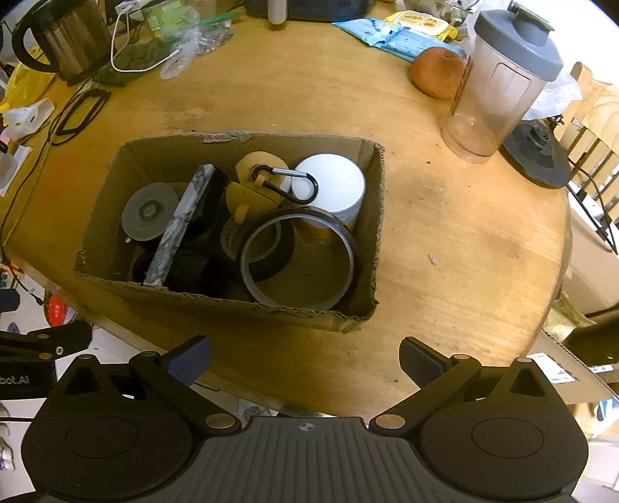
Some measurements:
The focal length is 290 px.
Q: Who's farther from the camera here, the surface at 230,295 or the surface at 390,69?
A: the surface at 390,69
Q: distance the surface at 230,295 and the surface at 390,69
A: 0.384 m
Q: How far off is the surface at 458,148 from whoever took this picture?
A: 0.281 m
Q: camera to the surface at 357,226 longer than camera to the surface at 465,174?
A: no
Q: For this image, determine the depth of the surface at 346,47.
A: 0.364 m
